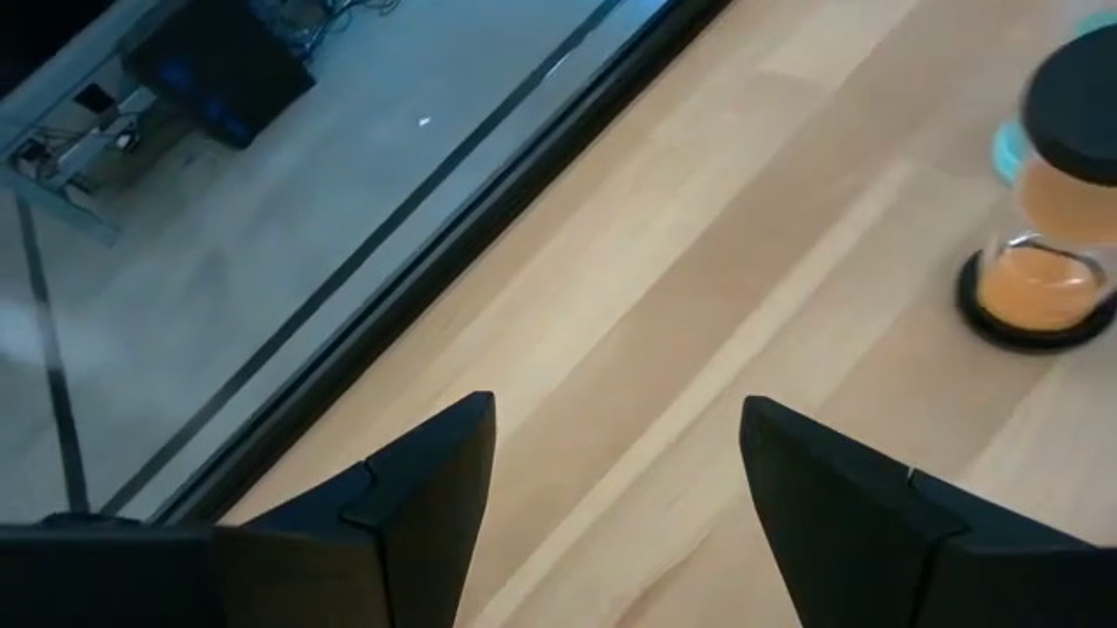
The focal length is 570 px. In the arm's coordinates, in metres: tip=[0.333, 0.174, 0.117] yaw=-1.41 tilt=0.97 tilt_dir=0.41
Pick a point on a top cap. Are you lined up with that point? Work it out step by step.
Top cap: pixel (1069, 119)
Spot straight below the gripper: (708, 546)
Offset right in the picture ≈ 0.108 m
Offset up in the picture ≈ 0.069 m
Picture right, in the arm's axes = (cos(yaw), sin(yaw)) = (cos(-1.41), sin(-1.41)) = (0.160, -0.987)
Picture up, in the arm's axes = (-sin(yaw), cos(yaw)) = (0.987, 0.160)
Move = offset right × picture right + offset up × picture up = 0.108 × (0.160, -0.987) + 0.069 × (0.987, 0.160) = (0.085, -0.096) m
Target = tip + move = (0.333, 0.174) + (0.085, -0.096) = (0.418, 0.078) m
Length of the move = √(0.085² + (-0.096)²) = 0.128 m
Lined up (within 0.02 m)? 0.128 ≥ 0.02, so no
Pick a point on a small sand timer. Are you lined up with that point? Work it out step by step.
Small sand timer: pixel (1037, 279)
Spot straight below the gripper: (708, 546)
Offset right in the picture ≈ 0.120 m
Offset up in the picture ≈ 0.068 m
Picture right, in the arm's axes = (cos(yaw), sin(yaw)) = (cos(-1.41), sin(-1.41)) = (0.160, -0.987)
Picture up, in the arm's axes = (-sin(yaw), cos(yaw)) = (0.987, 0.160)
Move = offset right × picture right + offset up × picture up = 0.120 × (0.160, -0.987) + 0.068 × (0.987, 0.160) = (0.086, -0.108) m
Target = tip + move = (0.333, 0.174) + (0.086, -0.108) = (0.419, 0.066) m
Length of the move = √(0.086² + (-0.108)²) = 0.138 m
Lined up (within 0.02 m)? 0.138 ≥ 0.02, so no
